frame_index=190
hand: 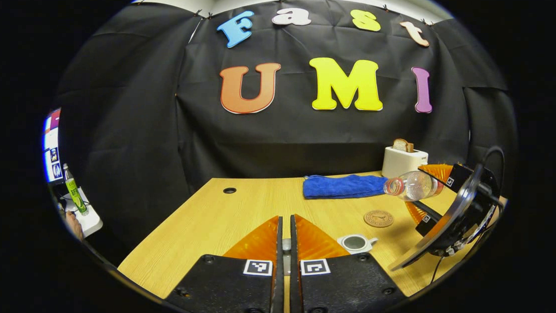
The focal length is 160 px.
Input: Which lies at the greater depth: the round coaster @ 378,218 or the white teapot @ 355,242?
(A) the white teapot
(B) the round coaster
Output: (B) the round coaster
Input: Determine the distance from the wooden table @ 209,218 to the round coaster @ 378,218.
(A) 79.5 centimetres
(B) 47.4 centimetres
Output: (B) 47.4 centimetres
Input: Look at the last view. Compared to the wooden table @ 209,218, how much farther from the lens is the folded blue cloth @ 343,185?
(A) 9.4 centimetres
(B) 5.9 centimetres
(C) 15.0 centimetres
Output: (C) 15.0 centimetres
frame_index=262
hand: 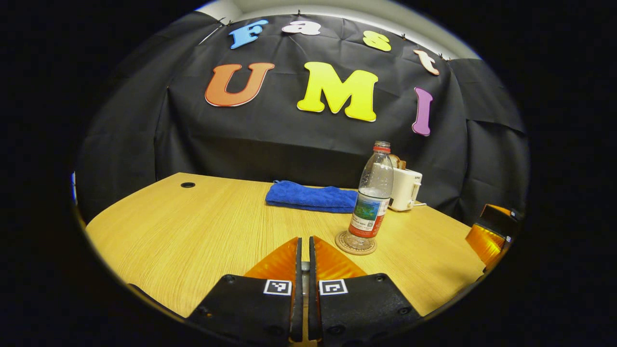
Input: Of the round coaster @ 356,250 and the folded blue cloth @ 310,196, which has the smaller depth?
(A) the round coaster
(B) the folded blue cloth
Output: (A) the round coaster
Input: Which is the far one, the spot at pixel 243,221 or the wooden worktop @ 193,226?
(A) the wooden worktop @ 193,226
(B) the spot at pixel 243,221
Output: (B) the spot at pixel 243,221
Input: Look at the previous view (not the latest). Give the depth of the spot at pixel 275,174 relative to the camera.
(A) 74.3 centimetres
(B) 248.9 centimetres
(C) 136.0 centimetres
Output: (A) 74.3 centimetres
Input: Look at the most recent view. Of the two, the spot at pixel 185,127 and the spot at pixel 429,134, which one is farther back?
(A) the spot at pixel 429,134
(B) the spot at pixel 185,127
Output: (A) the spot at pixel 429,134
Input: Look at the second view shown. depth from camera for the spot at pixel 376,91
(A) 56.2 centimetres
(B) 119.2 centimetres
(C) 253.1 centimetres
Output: (A) 56.2 centimetres
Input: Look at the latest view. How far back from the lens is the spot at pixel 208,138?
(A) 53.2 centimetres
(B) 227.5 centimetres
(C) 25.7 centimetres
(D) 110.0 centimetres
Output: (A) 53.2 centimetres
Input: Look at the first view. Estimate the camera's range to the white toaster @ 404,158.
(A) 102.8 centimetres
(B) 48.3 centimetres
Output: (B) 48.3 centimetres
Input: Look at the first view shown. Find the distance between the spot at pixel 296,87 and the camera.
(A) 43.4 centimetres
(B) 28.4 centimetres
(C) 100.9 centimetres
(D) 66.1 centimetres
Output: (D) 66.1 centimetres
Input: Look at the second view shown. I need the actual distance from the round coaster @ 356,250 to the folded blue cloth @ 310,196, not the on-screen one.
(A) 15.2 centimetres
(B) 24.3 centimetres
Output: (B) 24.3 centimetres
